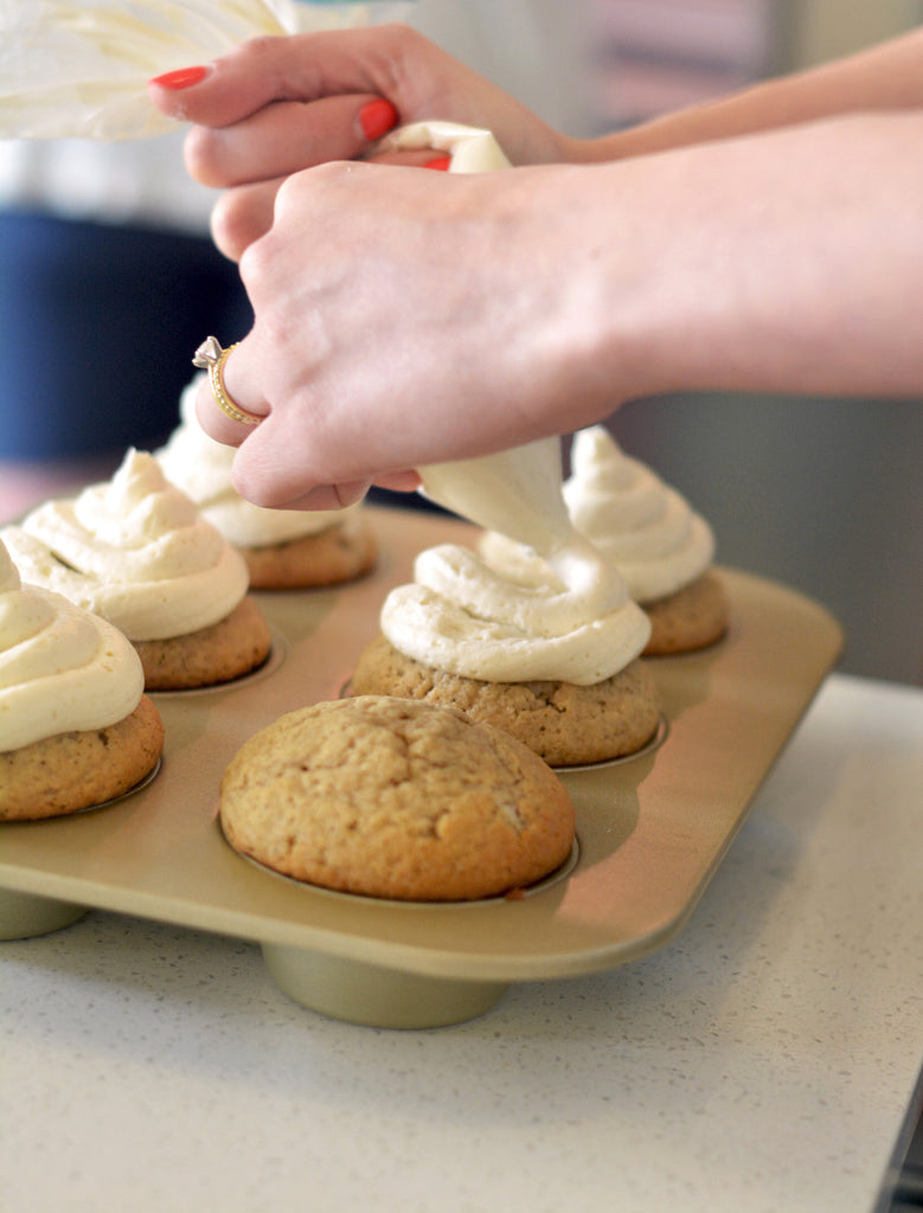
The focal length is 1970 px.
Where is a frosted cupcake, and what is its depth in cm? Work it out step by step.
Location: (639, 543)
Edge pixels: (571, 448), (722, 635)
Apparent span = sqrt((722 - 571)^2 + (635 - 448)^2) = 240 px
True span ≈ 7.0 cm
Depth = focal length * true span / apparent span = 1970 * 7.0 / 240 = 57.5 cm
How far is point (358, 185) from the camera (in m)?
0.397
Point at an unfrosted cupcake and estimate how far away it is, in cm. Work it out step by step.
Location: (396, 803)
Edge pixels: (220, 781), (572, 822)
Apparent span = sqrt((572 - 220)^2 + (822 - 781)^2) = 354 px
True span ≈ 7.5 cm
Depth = focal length * true span / apparent span = 1970 * 7.5 / 354 = 41.7 cm
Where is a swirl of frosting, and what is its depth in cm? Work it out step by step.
Location: (510, 623)
Edge pixels: (383, 604), (646, 643)
Apparent span = sqrt((646 - 383)^2 + (643 - 604)^2) = 266 px
True span ≈ 6.5 cm
Depth = focal length * true span / apparent span = 1970 * 6.5 / 266 = 48.1 cm
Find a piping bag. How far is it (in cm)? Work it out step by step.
Location: (514, 470)
Edge pixels: (434, 121), (569, 588)
Apparent span = sqrt((569 - 434)^2 + (588 - 121)^2) = 486 px
True span ≈ 11.5 cm
Depth = focal length * true span / apparent span = 1970 * 11.5 / 486 = 46.6 cm
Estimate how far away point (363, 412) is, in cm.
39.1
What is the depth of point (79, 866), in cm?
41.0
